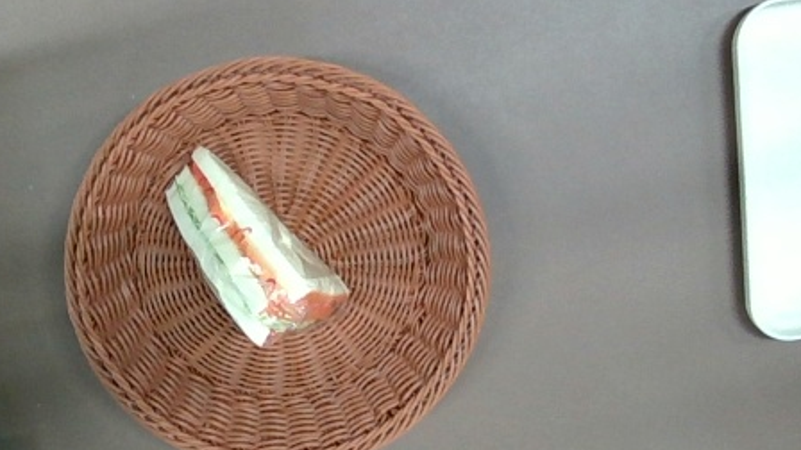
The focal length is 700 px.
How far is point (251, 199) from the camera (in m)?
0.466
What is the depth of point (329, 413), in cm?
50.5
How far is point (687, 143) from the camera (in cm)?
53.0
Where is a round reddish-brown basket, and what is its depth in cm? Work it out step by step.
Pixel: (362, 175)
Endpoints: (67, 264), (489, 264)
Apparent size = 489 − 67 = 422 px
True size ≈ 29.1 cm
Distance = focal length × true size / apparent size = 700 × 29.1 / 422 = 48.3 cm
